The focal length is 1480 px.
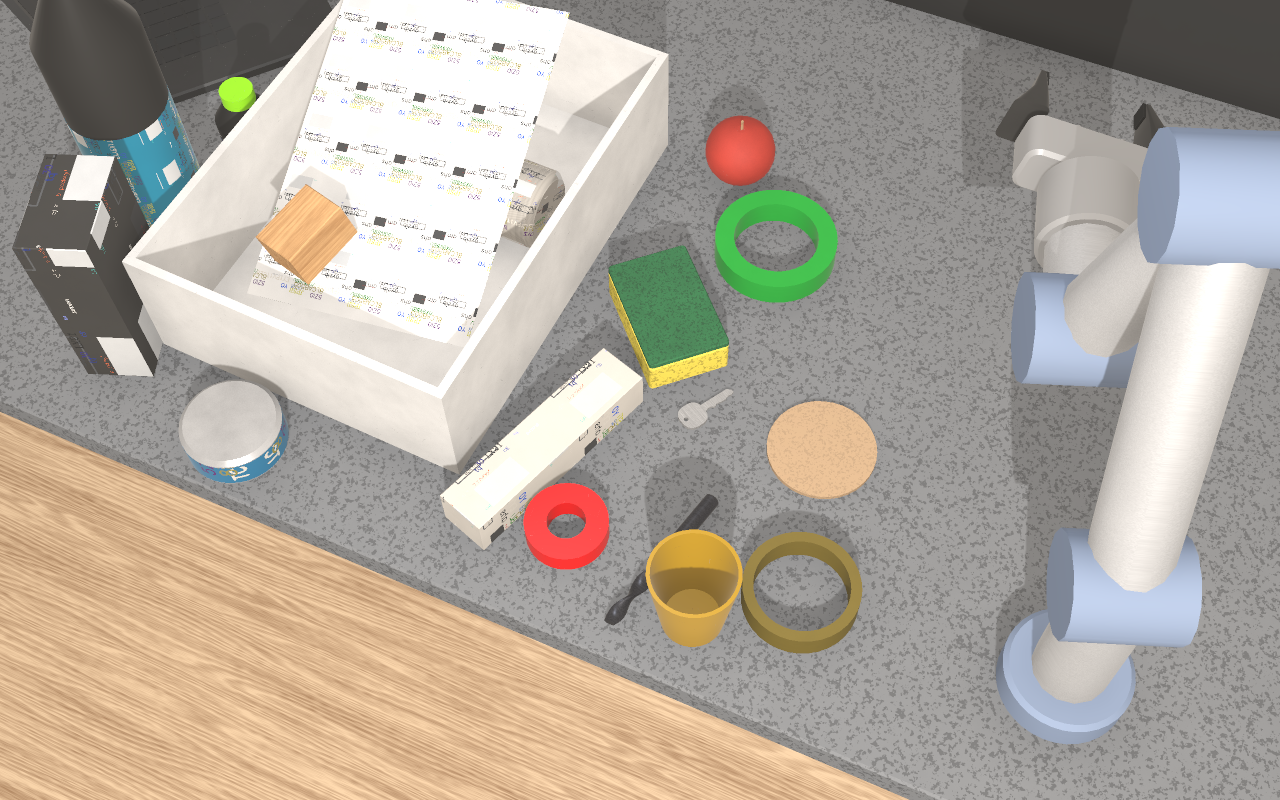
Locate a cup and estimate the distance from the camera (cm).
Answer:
(693, 585), 116.6 cm

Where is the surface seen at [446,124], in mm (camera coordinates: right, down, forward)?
(-164, -233, 1251)

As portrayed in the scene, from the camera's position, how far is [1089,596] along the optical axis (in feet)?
3.097

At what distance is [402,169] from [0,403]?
1.330 feet

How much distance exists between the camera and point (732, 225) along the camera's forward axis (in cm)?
133.5

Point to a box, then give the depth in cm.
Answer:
(542,448), 119.8 cm

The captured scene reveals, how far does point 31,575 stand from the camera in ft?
6.665

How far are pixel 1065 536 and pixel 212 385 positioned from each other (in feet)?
2.294

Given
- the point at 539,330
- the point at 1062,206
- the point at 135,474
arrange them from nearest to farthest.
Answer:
the point at 1062,206 < the point at 539,330 < the point at 135,474

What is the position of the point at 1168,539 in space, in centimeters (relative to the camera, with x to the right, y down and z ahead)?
(32.8, 8.7, 91.8)

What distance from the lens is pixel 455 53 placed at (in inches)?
49.68

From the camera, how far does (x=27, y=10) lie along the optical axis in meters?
1.306

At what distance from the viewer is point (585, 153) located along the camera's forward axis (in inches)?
55.46

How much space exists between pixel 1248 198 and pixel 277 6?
1.047 metres

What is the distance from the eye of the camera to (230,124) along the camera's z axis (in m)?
1.323

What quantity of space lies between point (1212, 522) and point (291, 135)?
0.867 m

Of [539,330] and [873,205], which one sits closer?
[539,330]

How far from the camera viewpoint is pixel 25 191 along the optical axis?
1.395 meters

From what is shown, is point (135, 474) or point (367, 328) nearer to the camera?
point (367, 328)
